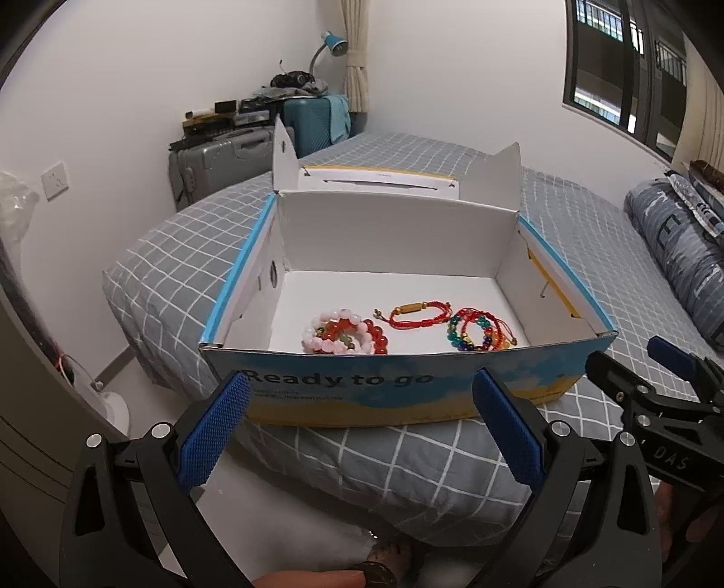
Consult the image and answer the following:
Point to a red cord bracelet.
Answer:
(416, 313)

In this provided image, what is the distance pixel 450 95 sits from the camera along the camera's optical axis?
100.8 centimetres

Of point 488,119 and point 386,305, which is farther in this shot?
point 488,119

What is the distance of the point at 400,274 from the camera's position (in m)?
0.398

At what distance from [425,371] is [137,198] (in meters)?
1.016

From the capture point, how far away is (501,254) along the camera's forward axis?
382mm

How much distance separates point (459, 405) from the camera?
21.1 cm

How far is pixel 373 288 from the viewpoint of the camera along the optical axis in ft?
1.218

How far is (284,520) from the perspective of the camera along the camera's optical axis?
563 millimetres

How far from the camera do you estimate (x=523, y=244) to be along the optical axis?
32.8 centimetres

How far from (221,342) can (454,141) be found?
53.73 inches

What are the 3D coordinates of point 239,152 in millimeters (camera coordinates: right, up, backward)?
(-390, 470, -752)

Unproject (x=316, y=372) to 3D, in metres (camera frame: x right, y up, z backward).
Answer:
(-0.026, -0.045, -0.159)

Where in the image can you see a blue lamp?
(333, 45)

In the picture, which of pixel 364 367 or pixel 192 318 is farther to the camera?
pixel 192 318

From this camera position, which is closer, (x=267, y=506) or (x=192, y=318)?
(x=192, y=318)

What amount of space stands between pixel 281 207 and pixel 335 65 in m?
1.310

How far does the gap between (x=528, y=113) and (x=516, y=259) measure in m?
1.093

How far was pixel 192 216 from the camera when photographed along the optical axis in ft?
1.634
